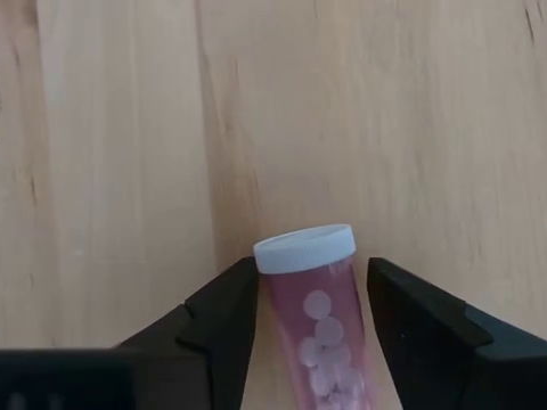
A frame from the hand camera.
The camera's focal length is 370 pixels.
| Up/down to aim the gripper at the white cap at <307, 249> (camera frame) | Up |
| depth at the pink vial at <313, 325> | 0.10 m |
